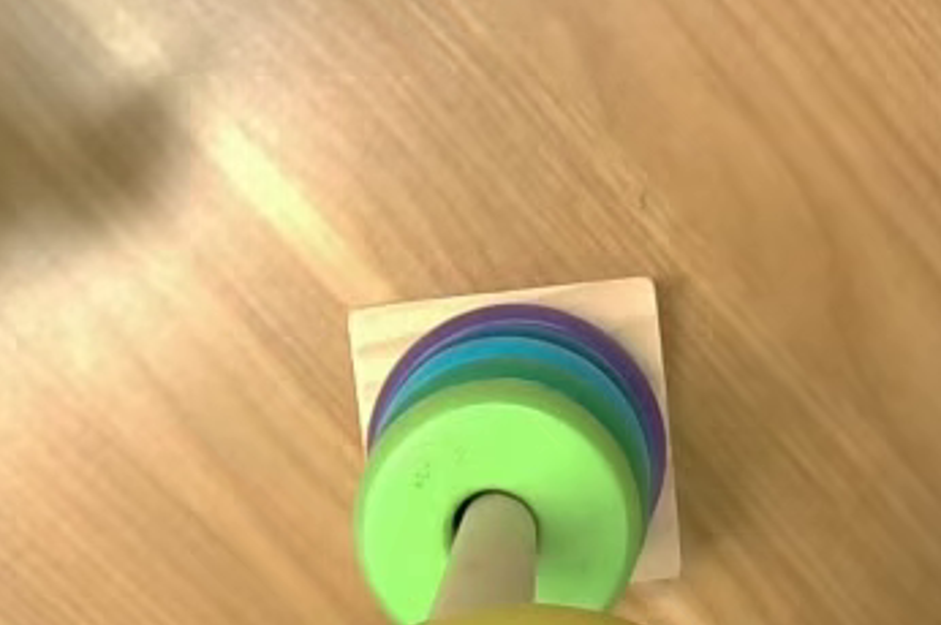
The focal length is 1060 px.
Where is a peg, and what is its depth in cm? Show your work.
Position in the image: (493, 555)
Opposite edges: (450, 553), (536, 561)
Span in pixels = √((536 - 450)² + (561 - 553)²) = 86 px
Real span ≈ 1.3 cm
Depth = focal length · real span / span in pixels = 1060 · 1.3 / 86 = 16.0 cm
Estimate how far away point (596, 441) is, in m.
0.189
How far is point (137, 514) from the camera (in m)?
0.312
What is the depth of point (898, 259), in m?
0.301
